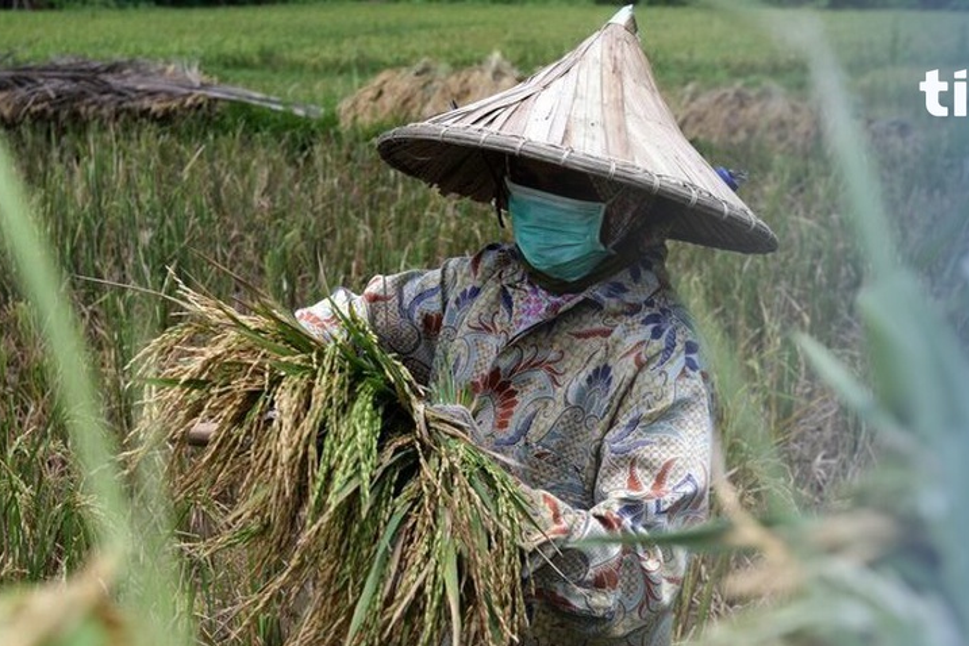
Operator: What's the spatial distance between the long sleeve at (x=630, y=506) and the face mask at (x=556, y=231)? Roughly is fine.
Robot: 0.4 meters
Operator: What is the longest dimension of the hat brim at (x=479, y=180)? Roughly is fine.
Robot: 0.5 meters
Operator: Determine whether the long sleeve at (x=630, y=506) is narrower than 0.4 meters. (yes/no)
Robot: yes
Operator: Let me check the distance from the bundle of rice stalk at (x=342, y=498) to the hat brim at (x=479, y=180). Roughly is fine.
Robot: 0.9 meters
